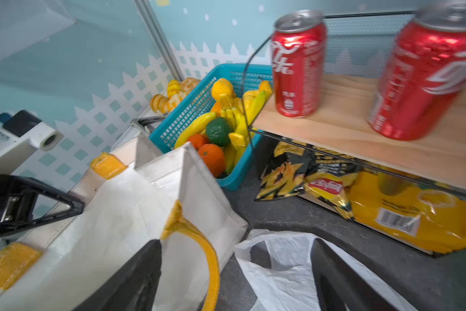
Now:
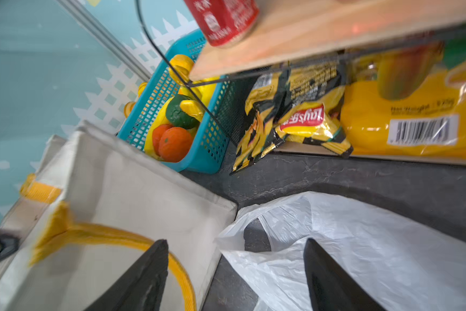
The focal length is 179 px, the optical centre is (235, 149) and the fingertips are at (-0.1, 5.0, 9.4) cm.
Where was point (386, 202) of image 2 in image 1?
[362, 258]
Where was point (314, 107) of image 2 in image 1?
[336, 180]
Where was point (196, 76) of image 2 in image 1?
[259, 127]
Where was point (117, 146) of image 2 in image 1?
[198, 162]
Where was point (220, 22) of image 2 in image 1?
[294, 106]
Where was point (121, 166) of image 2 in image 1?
[192, 176]
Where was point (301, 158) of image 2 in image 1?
[307, 204]
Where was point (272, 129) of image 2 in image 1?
[301, 183]
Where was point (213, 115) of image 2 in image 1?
[253, 149]
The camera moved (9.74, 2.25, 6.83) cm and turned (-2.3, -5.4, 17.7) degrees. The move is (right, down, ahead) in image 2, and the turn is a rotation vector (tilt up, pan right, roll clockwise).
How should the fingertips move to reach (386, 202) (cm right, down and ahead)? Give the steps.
Same point in image 1: (362, 258)
Lens distortion: small, but non-square pixels can throw off triangulation
Depth ≈ 20.5 cm
Right of the camera ≈ 17.3 cm
Down from the camera ≈ 5.7 cm
From the fingertips = (right, down, depth) − fingertips = (17.3, 5.7, 20.5) − (-0.1, 5.0, 9.4) = (17.4, 0.7, 11.1) cm
Would closing now pinch that exact spot? no
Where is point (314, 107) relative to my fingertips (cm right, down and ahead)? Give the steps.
Same point in image 1: (336, 180)
Lens distortion: small
With the camera's turn undone = (336, 180) rotated by (2.3, 5.4, -17.7) degrees = (363, 138)
Disparity in x = 363 − 314 = 49 px
Pixels from centre = 363 − 235 = 128 px
Depth = (focal length × move right − pixels from centre × move ahead) ÷ disparity = (179 × 9.74 − 128 × 6.83) ÷ 49 = (1743.46 − 874.24) ÷ 49 = 869.22 ÷ 49 = 17.7 cm
Right of the camera ≈ 7.7 cm
Down from the camera ≈ -4.0 cm
From the fingertips = (right, down, depth) − fingertips = (7.7, -4.0, 17.7) − (-0.1, 5.0, 9.4) = (7.8, -9.0, 8.3) cm
Would closing now pinch that exact spot? no
